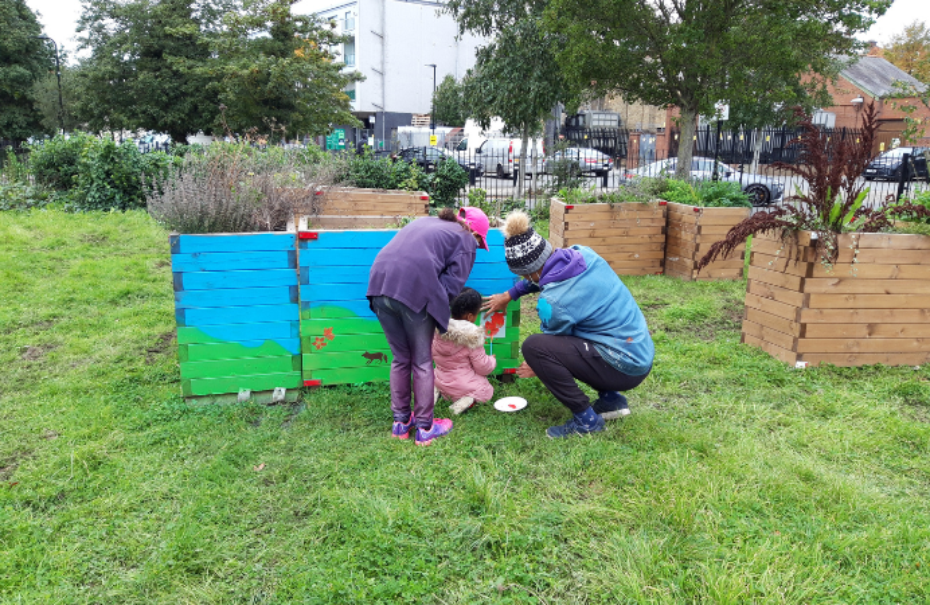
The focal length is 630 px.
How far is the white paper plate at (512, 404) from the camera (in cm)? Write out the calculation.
Edges: (493, 405), (527, 402)
True span ≈ 23.0 cm
Apparent span = sqrt((527 - 493)^2 + (405 - 402)^2) = 34 px
Distance = focal length * true span / apparent span = 630 * 23.0 / 34 = 426.2 cm
